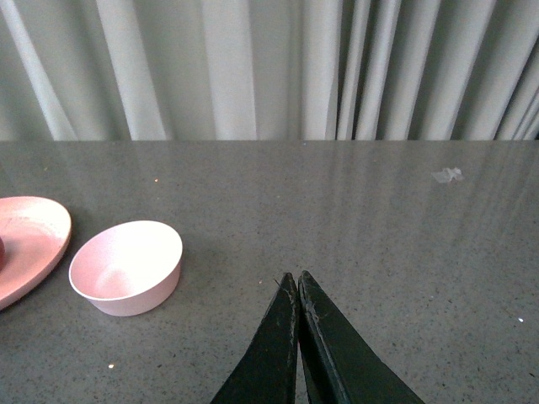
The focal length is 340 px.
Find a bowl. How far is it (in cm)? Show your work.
Location: (126, 269)
Endpoints: (70, 268), (179, 268)
Size in the image = 179 - 70 = 109 px
True size ≈ 11.8 cm
Depth = focal length × true size / size in the image = 340 × 11.8 / 109 = 36.8 cm
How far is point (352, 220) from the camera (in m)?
0.486
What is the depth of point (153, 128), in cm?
71.8
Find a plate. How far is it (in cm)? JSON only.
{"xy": [34, 222], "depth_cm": 47.5}
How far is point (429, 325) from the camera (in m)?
0.340
